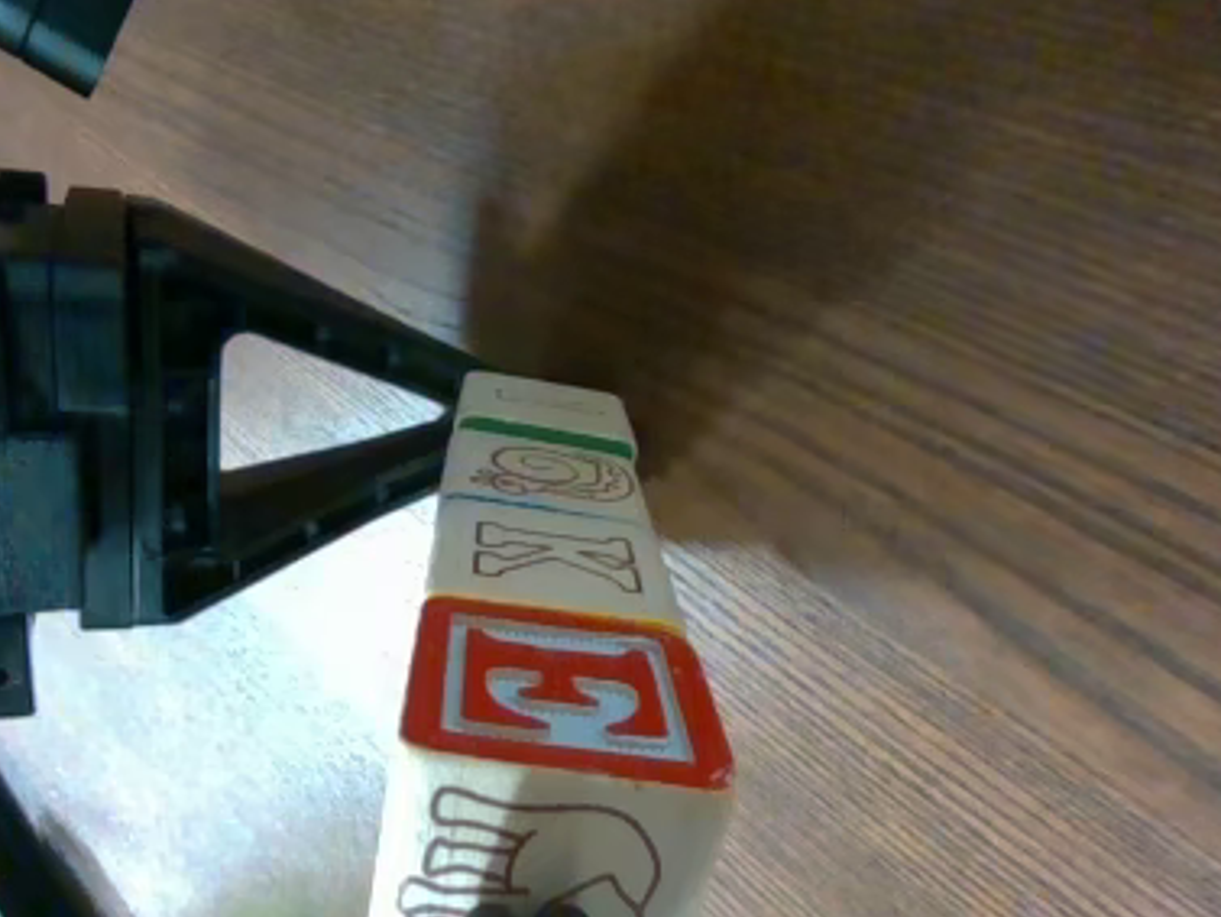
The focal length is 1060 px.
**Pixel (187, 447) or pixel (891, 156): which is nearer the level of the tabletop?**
pixel (891, 156)

